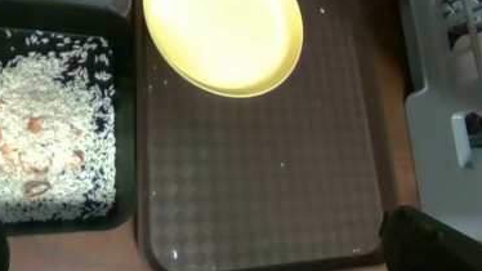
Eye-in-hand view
Operator: How big is the gap between the gripper tips and the brown tray near (267,180)?
[A] 0.72 m
[B] 0.08 m
[C] 0.17 m
[D] 0.34 m
Robot: [D]
